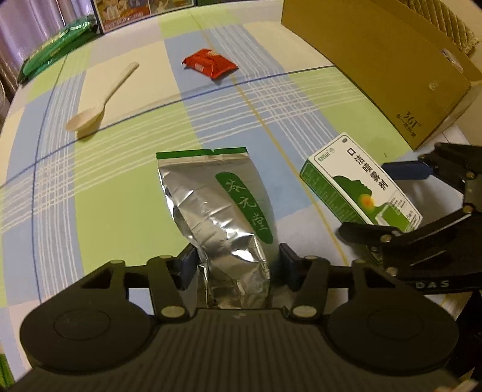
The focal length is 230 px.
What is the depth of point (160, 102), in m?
0.243
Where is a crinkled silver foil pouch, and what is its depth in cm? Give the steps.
Location: (216, 196)
Endpoints: (186, 237), (272, 211)
Apparent span = sqrt((272 - 186)**2 + (237 - 211)**2) = 90 px
Physical span ~ 5.8 cm
Depth = focal length * physical span / apparent span = 230 * 5.8 / 90 = 14.8 cm
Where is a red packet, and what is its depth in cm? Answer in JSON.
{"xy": [208, 61], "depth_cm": 25.1}
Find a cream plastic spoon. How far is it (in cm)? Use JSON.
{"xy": [82, 120], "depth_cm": 21.5}
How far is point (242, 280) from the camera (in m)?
0.121
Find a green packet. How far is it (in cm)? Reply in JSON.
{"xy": [81, 30], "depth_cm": 28.9}
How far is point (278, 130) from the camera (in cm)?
23.0
